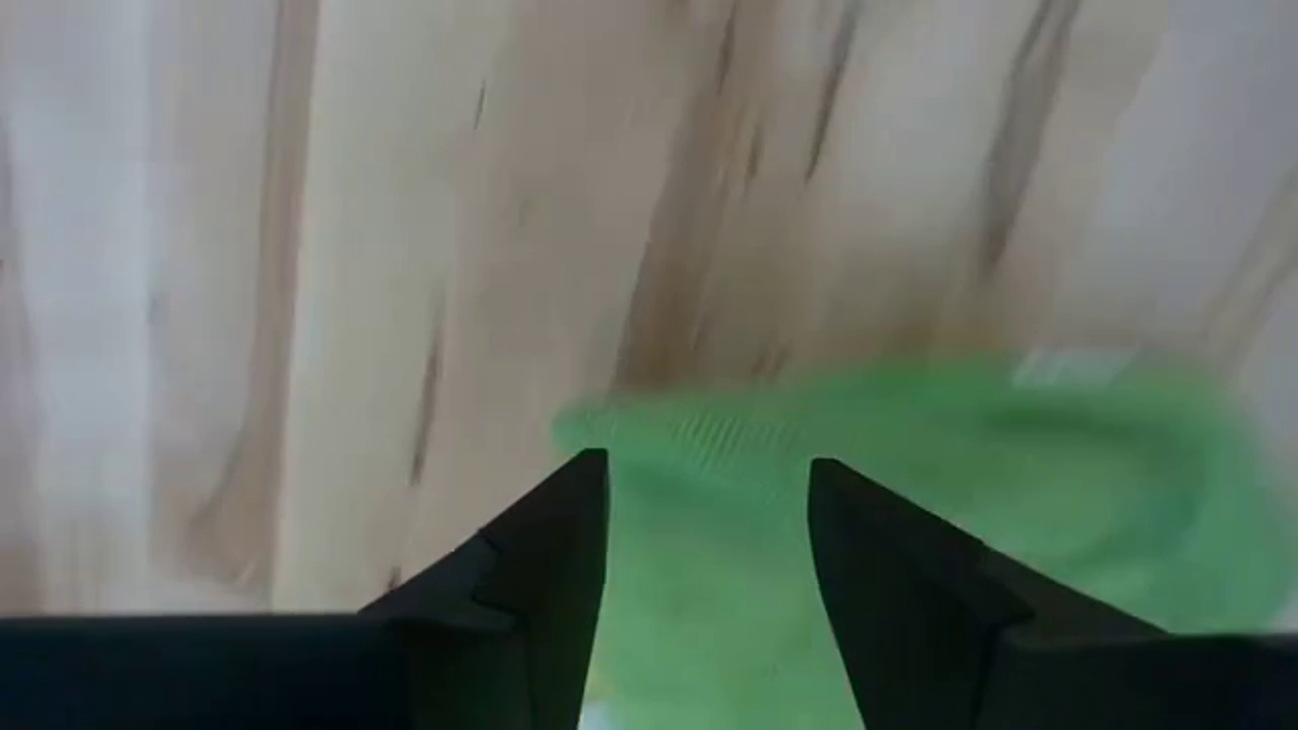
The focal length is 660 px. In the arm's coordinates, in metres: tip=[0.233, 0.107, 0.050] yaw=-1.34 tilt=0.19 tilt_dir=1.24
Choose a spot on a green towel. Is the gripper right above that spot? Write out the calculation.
Green towel: pixel (1092, 469)
Where the gripper would land: (728, 400)
Error right in the picture ≈ 0.081 m
Error up in the picture ≈ -0.014 m
Picture right, in the arm's axes = (cos(yaw), sin(yaw)) = (cos(-1.34), sin(-1.34)) = (0.229, -0.973)
Picture up, in the arm's axes = (-sin(yaw), cos(yaw)) = (0.973, 0.229)
Move = error right · picture right + error up · picture up = 0.081 · (0.229, -0.973) + (-0.014) · (0.973, 0.229) = (0.005, -0.082) m
Target = tip + move = (0.233, 0.107) + (0.005, -0.082) = (0.238, 0.025) m
Distance to move = √(0.005² + (-0.082)²) = 0.082 m
Lined up (within 0.02 m)? 0.082 ≥ 0.02, so no
